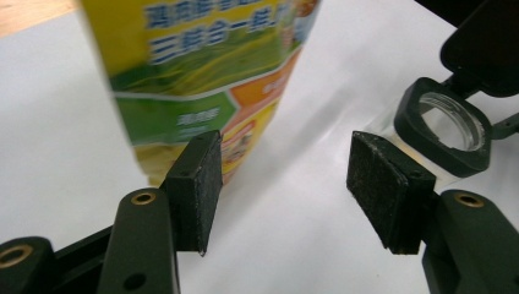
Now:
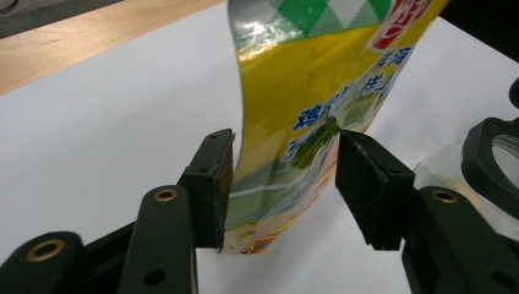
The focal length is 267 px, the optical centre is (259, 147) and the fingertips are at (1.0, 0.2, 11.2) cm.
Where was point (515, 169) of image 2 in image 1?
[440, 121]
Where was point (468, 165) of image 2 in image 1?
[398, 119]
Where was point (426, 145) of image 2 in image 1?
[374, 109]
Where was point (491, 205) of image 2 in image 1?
[422, 157]
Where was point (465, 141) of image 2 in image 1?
[401, 101]
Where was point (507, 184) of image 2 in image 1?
[426, 132]
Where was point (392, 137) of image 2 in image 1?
[345, 102]
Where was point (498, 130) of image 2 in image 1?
[428, 88]
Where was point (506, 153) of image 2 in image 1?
[432, 108]
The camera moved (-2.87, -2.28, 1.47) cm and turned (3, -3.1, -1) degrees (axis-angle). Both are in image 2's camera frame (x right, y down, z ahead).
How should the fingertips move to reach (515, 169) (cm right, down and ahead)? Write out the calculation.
In image 1: (440, 121)
Lens distortion: small
With the camera's turn undone = (440, 121) rotated by (-3, 3.1, 1) degrees = (462, 138)
Disparity in x = 462 - 515 = -53 px
Pixels from centre = 462 - 259 = 203 px
Depth = (focal length * move right - pixels from centre * move ahead) / disparity = (267 * (-2.87) - 203 * 1.47) / (-53) = (-766.29 - 298.41) / (-53) = -1064.7 / (-53) = 20.1 cm
Right of the camera: about 19.5 cm
Down from the camera: about 1.7 cm
From the fingertips = (right, down, depth) - fingertips = (19.5, 1.7, 20.1) - (1.0, 0.2, 11.2) = (18.5, 1.5, 8.9) cm
Between the fingers? no
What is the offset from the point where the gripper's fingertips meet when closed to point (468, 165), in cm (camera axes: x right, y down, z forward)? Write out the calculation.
In image 1: (398, 119)
Lens distortion: small
With the camera's turn undone = (398, 119) rotated by (-3, 3.1, 1) degrees = (417, 135)
Disparity in x = 417 - 468 = -51 px
Pixels from centre = 417 - 259 = 158 px
Depth = (focal length * move right - pixels from centre * move ahead) / disparity = (267 * (-2.87) - 158 * 1.47) / (-51) = (-766.29 - 232.26) / (-51) = -998.55 / (-51) = 19.6 cm
Right of the camera: about 15.5 cm
Down from the camera: about 1.4 cm
From the fingertips = (right, down, depth) - fingertips = (15.5, 1.4, 19.6) - (1.0, 0.2, 11.2) = (14.5, 1.2, 8.4) cm
Between the fingers? no
